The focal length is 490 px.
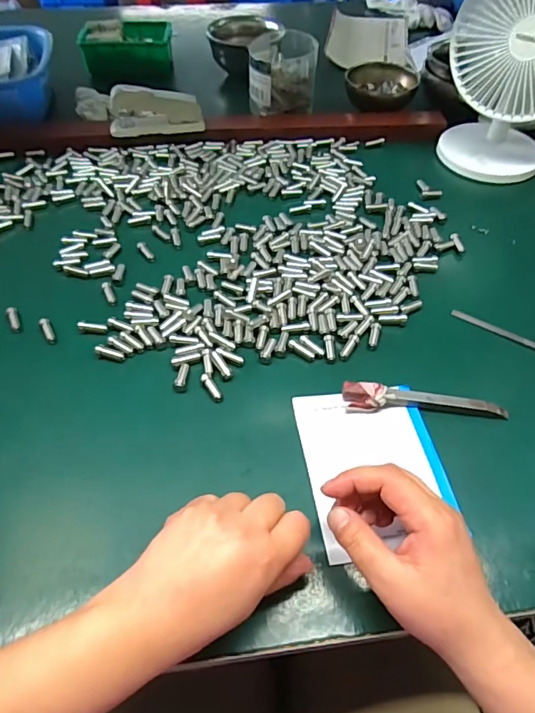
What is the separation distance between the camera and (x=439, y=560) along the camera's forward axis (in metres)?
0.28

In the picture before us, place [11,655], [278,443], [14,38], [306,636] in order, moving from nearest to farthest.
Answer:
[11,655] → [306,636] → [278,443] → [14,38]

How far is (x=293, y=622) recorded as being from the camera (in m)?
0.32

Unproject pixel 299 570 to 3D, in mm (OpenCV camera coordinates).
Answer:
(20, 135, 311)

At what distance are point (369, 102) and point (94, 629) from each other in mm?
761

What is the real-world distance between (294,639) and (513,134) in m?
0.73

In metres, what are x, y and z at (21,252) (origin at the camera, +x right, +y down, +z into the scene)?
(-0.276, -0.116, 0.551)

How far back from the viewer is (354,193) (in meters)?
0.63

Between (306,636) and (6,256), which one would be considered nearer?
(306,636)

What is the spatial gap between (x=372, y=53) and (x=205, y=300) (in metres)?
0.74

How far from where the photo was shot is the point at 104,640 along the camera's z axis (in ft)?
0.81

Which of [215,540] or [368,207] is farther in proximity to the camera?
[368,207]

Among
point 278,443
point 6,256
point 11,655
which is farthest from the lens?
point 6,256

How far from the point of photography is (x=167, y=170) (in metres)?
0.65

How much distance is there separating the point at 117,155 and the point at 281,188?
0.23m

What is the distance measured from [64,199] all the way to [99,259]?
0.449 feet

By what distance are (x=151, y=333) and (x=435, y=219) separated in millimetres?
368

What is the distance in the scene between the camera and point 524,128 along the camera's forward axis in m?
0.75

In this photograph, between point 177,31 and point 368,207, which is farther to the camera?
point 177,31

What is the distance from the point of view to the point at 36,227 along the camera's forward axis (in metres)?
0.58

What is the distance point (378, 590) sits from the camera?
0.29 m

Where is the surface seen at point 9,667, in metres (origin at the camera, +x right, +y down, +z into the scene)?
(-0.124, 0.150, 0.237)

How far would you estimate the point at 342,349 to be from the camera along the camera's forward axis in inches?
18.16
